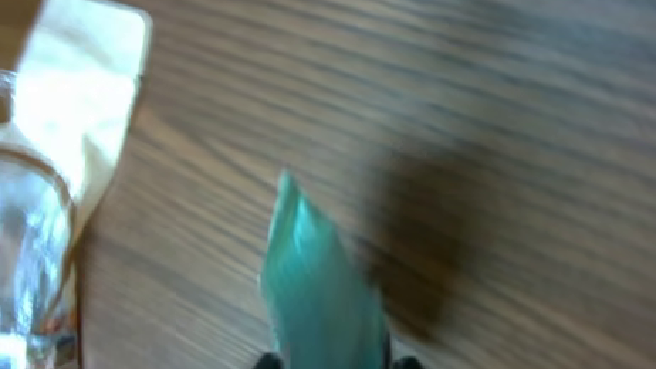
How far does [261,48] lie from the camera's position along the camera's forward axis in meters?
0.195

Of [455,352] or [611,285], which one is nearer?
[611,285]

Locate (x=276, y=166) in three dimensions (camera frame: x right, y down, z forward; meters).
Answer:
(-0.022, -0.008, 0.205)

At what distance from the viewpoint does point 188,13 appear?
201 millimetres

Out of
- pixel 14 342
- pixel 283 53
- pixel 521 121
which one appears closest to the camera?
pixel 521 121

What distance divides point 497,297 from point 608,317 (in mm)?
44

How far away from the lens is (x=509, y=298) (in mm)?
187

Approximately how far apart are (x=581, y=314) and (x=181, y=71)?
0.651 feet

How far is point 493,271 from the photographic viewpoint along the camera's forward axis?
18.7 cm

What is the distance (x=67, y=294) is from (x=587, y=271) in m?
0.252

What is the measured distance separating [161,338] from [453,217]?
16.7 cm

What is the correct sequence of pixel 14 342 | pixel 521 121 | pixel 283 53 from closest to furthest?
pixel 521 121
pixel 283 53
pixel 14 342

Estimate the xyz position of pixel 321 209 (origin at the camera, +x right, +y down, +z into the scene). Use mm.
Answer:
(-2, 11, 203)

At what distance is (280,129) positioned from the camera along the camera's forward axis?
200 millimetres

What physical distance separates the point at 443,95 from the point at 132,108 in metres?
0.140

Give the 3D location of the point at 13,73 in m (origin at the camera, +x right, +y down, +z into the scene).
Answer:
(-0.130, -0.046, 0.200)

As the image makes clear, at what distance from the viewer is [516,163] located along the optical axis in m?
0.175

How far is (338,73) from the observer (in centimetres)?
18.8

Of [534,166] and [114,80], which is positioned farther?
[114,80]

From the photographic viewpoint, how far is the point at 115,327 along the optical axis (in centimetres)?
25.3

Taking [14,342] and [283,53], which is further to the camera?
[14,342]

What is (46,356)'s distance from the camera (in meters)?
0.248

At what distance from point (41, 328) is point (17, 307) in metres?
0.018
